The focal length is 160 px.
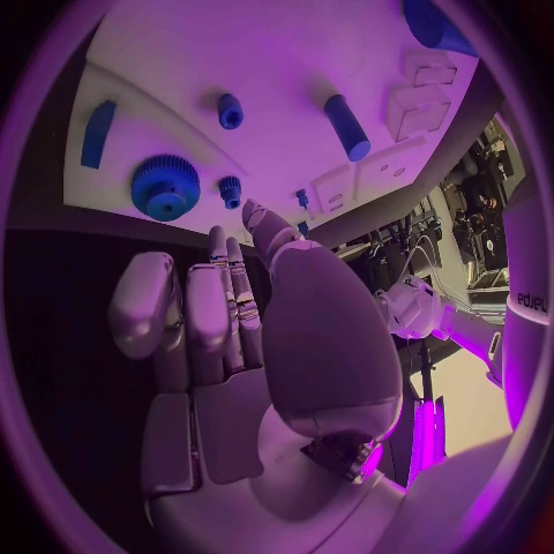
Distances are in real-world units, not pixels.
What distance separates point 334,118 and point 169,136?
11.1 cm

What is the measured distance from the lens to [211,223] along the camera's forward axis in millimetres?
194

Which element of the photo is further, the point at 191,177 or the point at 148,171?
the point at 191,177

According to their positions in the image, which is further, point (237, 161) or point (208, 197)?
point (208, 197)

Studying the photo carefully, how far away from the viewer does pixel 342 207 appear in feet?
0.867

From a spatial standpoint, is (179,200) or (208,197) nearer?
(179,200)

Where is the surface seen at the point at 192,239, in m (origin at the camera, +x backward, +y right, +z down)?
(-0.229, -0.130, -0.048)

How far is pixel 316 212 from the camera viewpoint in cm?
26.9

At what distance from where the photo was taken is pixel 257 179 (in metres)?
0.149

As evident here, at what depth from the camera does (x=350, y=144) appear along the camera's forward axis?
0.074 metres

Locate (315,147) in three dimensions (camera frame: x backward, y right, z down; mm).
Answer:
(-122, 40, -96)

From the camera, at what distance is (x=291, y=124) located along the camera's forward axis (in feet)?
0.297

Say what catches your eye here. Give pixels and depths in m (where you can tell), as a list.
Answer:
- smaller gear [231, 191]: 0.135 m
- board [231, 47]

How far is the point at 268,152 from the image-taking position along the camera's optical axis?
115 millimetres

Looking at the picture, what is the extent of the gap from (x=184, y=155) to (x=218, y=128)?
3.7 cm

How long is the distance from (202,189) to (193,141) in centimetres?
5.0

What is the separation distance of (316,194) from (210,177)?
0.472 feet

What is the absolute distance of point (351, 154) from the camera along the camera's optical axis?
3.04 inches
